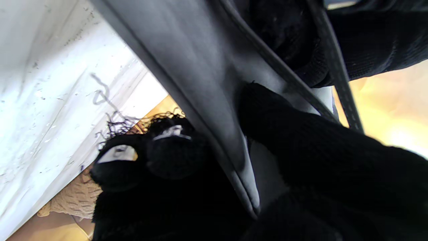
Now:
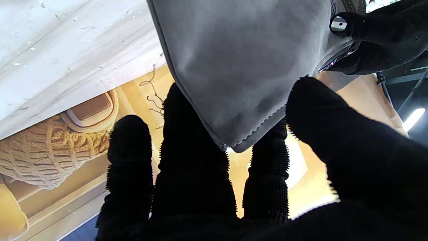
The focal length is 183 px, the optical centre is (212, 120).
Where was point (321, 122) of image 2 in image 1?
on the gripper
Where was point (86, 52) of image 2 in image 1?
[100, 108]
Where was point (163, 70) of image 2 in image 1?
hidden
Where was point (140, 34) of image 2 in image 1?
[142, 74]
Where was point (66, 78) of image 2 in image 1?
[94, 131]
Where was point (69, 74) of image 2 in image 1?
[95, 127]
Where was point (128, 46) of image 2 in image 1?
[136, 87]
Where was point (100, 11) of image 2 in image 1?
[95, 77]
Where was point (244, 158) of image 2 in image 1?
hidden
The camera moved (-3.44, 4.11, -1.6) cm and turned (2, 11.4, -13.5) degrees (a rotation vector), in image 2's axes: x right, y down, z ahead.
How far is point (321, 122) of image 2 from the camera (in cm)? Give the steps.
Same point in image 1: it moves with the camera, so can't triangulate
Estimated depth ≈ 6.6 cm
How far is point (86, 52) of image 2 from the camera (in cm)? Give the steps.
Same point in image 1: (100, 108)
Lens distortion: small
With the camera's turn undone = (100, 108) rotated by (-2, -11.4, 13.5) degrees = (50, 78)
Disparity in x = 50 − 86 = -36 px
Pixels from centre = 50 − 212 = -162 px
Depth = (focal length × move right − pixels from centre × move ahead) / disparity = (183 × (-3.44) − (-162) × (-1.6)) / (-36) = (-629.52 − 259.2) / (-36) = -888.72 / (-36) = 24.7 cm
